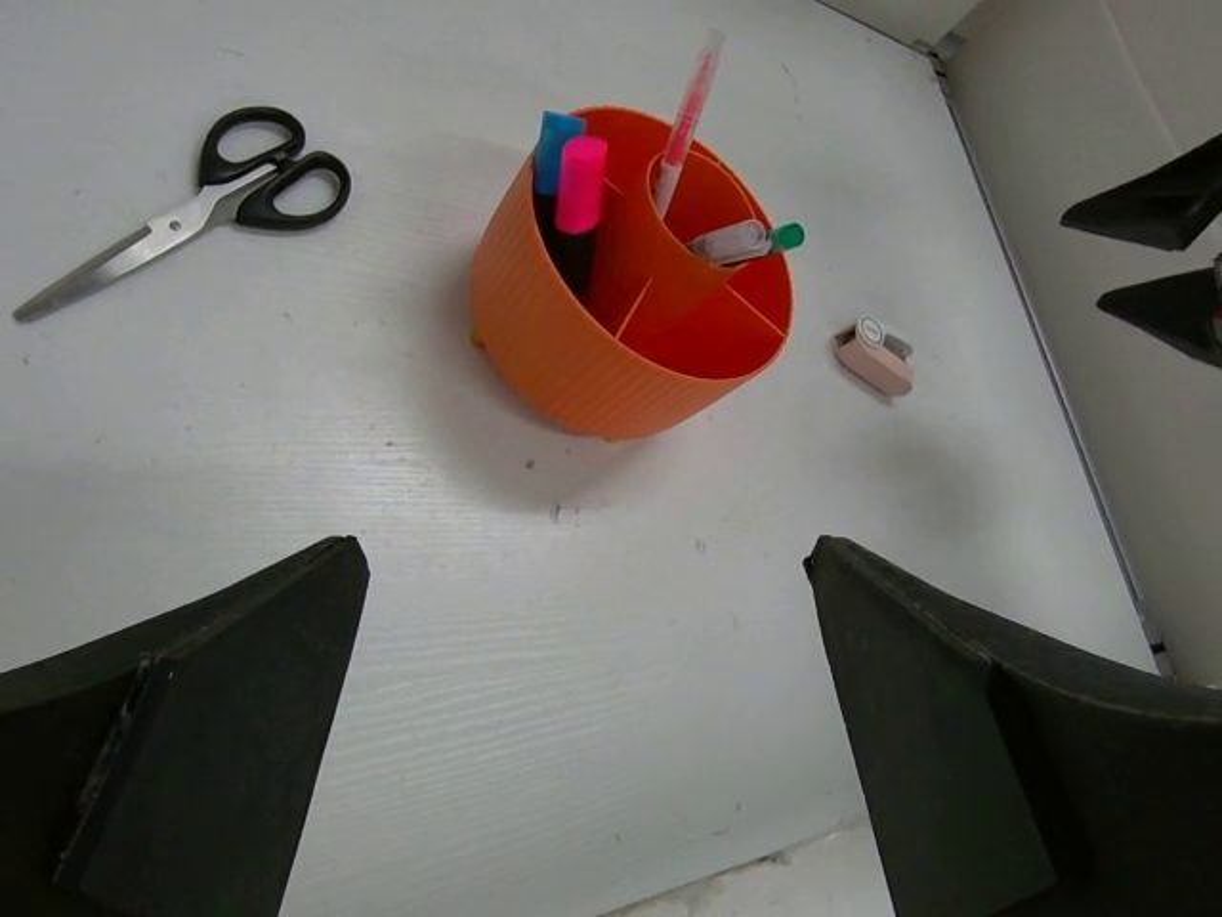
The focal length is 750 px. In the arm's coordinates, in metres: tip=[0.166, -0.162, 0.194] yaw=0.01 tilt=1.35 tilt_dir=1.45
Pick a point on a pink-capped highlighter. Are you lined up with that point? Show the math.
Pink-capped highlighter: pixel (579, 188)
Spot straight below the gripper: (362, 682)
Error right in the picture ≈ 0.035 m
Error up in the picture ≈ 0.180 m
Picture right, in the arm's axes = (cos(yaw), sin(yaw)) = (cos(0.01), sin(0.01)) = (1.000, 0.010)
Picture up, in the arm's axes = (-sin(yaw), cos(yaw)) = (-0.010, 1.000)
Move = error right * picture right + error up * picture up = 0.035 * (1.000, 0.010) + 0.180 * (-0.010, 1.000) = (0.033, 0.180) m
Goal = tip + move = (0.166, -0.162) + (0.033, 0.180) = (0.199, 0.018) m
Distance to move = sqrt(0.033^2 + 0.180^2) = 0.183 m
Lined up (within 0.02 m)? 0.183 >= 0.02, so no
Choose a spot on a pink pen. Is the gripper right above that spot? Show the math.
Pink pen: pixel (690, 111)
Spot straight below the gripper: (362, 682)
Error right in the picture ≈ 0.070 m
Error up in the picture ≈ 0.213 m
Picture right, in the arm's axes = (cos(yaw), sin(yaw)) = (cos(0.01), sin(0.01)) = (1.000, 0.010)
Picture up, in the arm's axes = (-sin(yaw), cos(yaw)) = (-0.010, 1.000)
Move = error right * picture right + error up * picture up = 0.070 * (1.000, 0.010) + 0.213 * (-0.010, 1.000) = (0.068, 0.214) m
Goal = tip + move = (0.166, -0.162) + (0.068, 0.214) = (0.234, 0.052) m
Distance to move = sqrt(0.068^2 + 0.214^2) = 0.225 m
Lined up (within 0.02 m)? 0.225 >= 0.02, so no
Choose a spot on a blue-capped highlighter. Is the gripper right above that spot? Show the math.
Blue-capped highlighter: pixel (554, 149)
Spot straight below the gripper: (362, 682)
Error right in the picture ≈ 0.025 m
Error up in the picture ≈ 0.199 m
Picture right, in the arm's axes = (cos(yaw), sin(yaw)) = (cos(0.01), sin(0.01)) = (1.000, 0.010)
Picture up, in the arm's axes = (-sin(yaw), cos(yaw)) = (-0.010, 1.000)
Move = error right * picture right + error up * picture up = 0.025 * (1.000, 0.010) + 0.199 * (-0.010, 1.000) = (0.023, 0.199) m
Goal = tip + move = (0.166, -0.162) + (0.023, 0.199) = (0.189, 0.037) m
Distance to move = sqrt(0.023^2 + 0.199^2) = 0.200 m
Lined up (within 0.02 m)? 0.200 >= 0.02, so no
